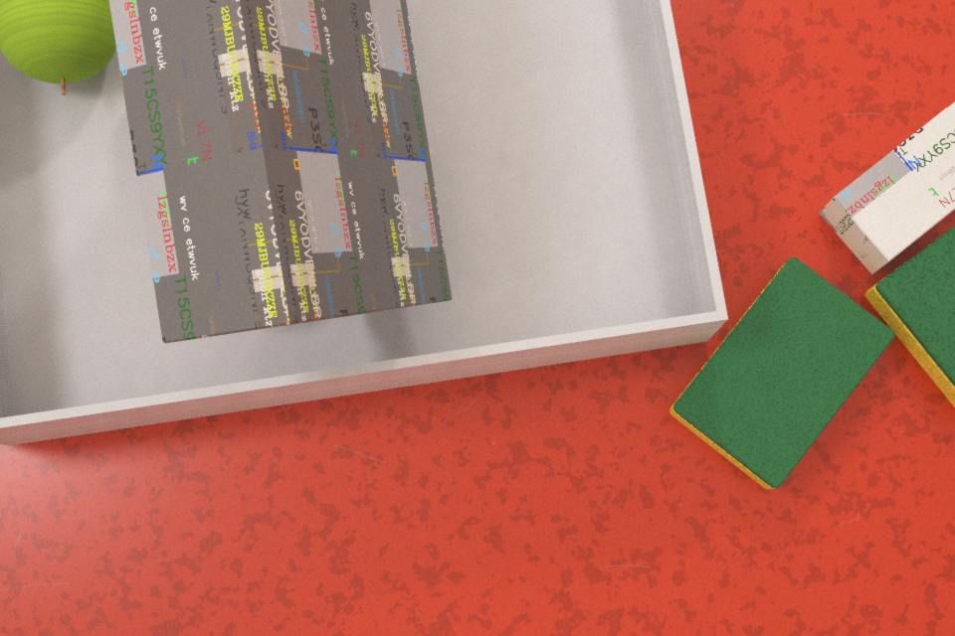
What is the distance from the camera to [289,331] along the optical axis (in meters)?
0.720

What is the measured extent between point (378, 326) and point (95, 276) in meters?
0.167

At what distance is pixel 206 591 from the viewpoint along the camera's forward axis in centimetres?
70.0

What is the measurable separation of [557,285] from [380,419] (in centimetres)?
12.6

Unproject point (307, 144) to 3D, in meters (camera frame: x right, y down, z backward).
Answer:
(-0.076, -0.077, -0.563)

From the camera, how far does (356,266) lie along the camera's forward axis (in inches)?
23.17

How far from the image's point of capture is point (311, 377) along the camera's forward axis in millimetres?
643

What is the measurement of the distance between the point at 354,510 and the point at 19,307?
227 mm

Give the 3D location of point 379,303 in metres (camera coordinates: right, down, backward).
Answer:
(-0.047, -0.007, -0.604)

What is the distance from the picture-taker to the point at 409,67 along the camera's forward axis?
0.668 meters

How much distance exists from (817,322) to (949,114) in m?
0.137

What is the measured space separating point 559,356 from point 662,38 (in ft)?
0.592

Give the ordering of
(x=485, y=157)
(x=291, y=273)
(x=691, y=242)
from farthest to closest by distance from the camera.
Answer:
(x=485, y=157)
(x=691, y=242)
(x=291, y=273)

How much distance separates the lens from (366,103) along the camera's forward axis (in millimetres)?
619

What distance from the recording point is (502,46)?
0.745m

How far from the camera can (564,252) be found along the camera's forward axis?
0.723 meters

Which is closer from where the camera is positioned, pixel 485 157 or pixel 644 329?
pixel 644 329

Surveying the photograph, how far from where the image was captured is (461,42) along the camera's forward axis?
746 mm

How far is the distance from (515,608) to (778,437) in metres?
0.170

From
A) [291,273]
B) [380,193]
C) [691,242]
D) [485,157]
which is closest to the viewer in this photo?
[291,273]

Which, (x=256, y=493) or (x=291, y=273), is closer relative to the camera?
(x=291, y=273)

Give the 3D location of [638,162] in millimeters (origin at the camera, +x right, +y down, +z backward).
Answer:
(93, -90, -730)
